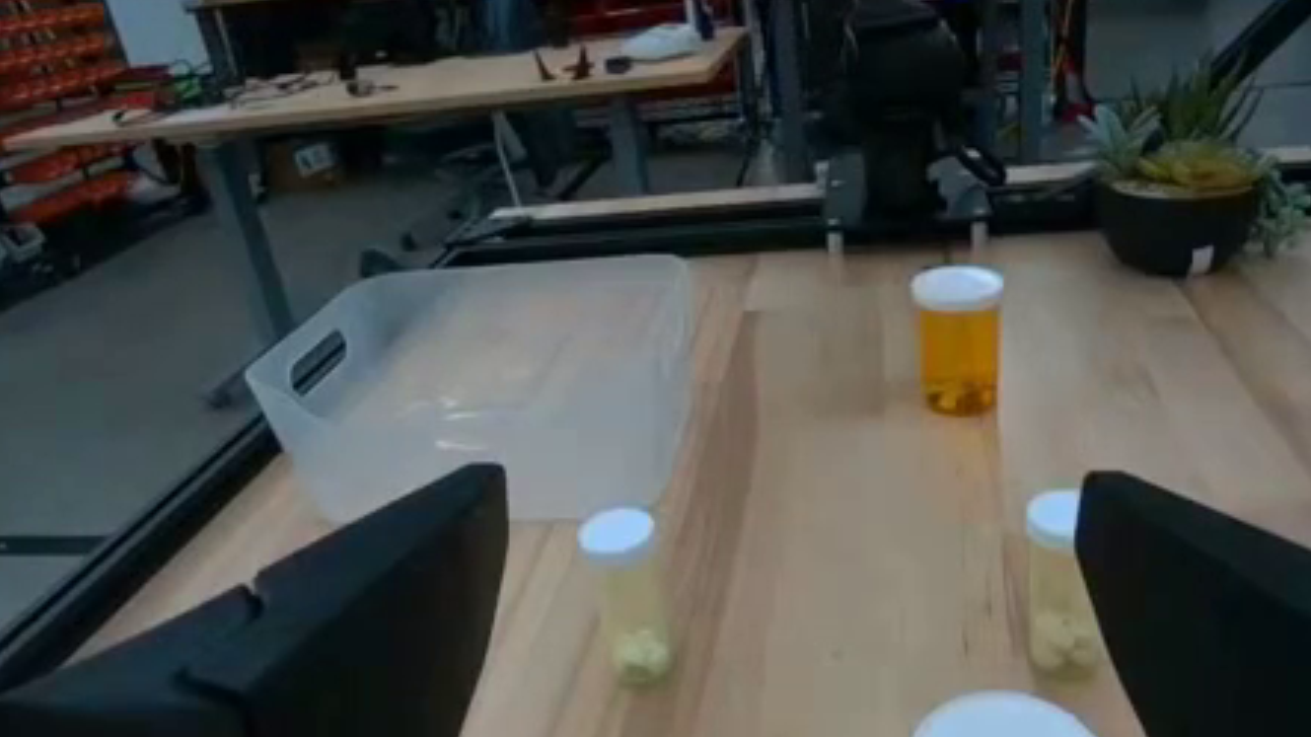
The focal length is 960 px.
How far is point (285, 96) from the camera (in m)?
2.54
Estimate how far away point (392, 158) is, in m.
4.71
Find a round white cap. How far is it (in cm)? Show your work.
Position in the image: (960, 288)
Edge pixels: (912, 290), (1001, 290)
Apparent size = 1001 - 912 = 89 px
True size: about 4.3 cm
Distance from the camera = focal length * true size / apparent size = 960 * 4.3 / 89 = 46.4 cm
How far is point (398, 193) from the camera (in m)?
4.25
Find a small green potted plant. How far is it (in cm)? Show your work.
Position in the image: (1197, 196)
Edge pixels: (1154, 89), (1225, 262)
Apparent size = sqrt((1225 - 1154)^2 + (262 - 89)^2) = 187 px
True size: about 12.2 cm
Distance from the camera = focal length * true size / apparent size = 960 * 12.2 / 187 = 62.6 cm
